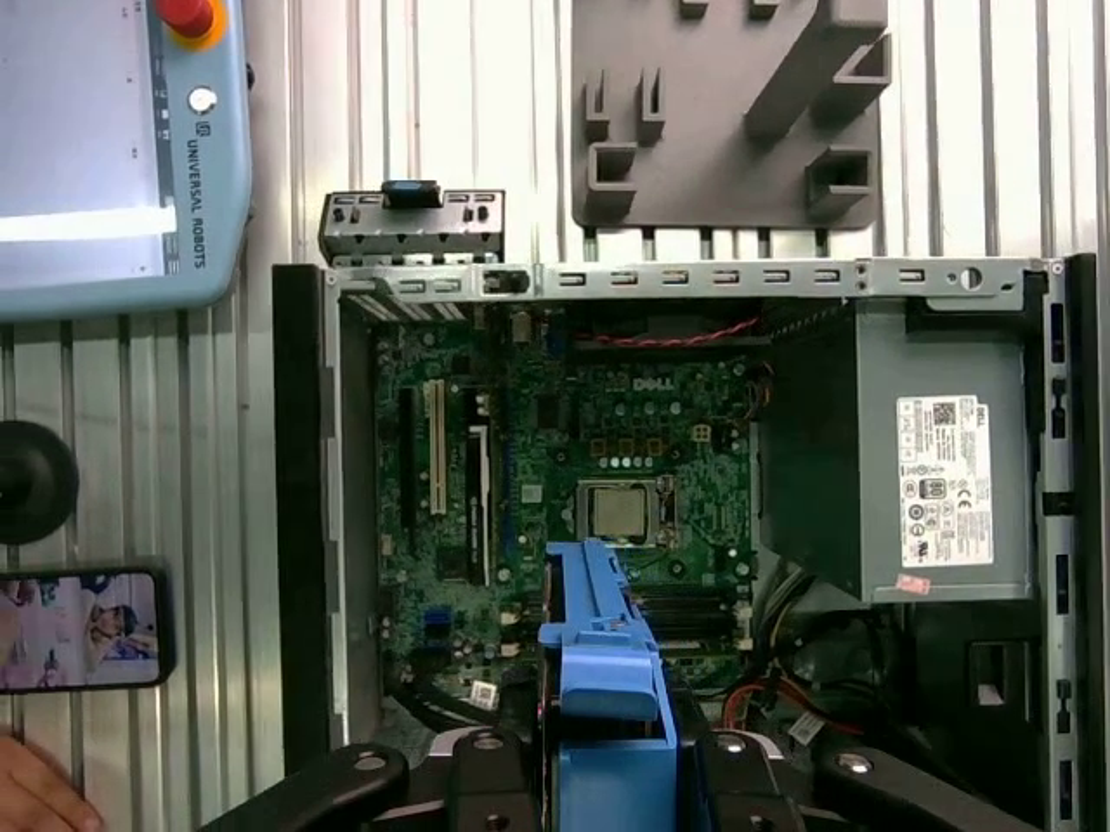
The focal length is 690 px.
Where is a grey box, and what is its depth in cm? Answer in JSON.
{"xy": [850, 359], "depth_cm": 31.7}
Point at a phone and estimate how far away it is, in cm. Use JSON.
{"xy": [78, 628], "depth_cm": 44.7}
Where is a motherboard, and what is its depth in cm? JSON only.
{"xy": [526, 434], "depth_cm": 44.7}
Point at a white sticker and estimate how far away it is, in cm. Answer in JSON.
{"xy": [946, 524], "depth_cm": 31.0}
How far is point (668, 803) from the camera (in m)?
0.117
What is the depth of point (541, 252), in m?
0.464
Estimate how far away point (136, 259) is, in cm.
42.4
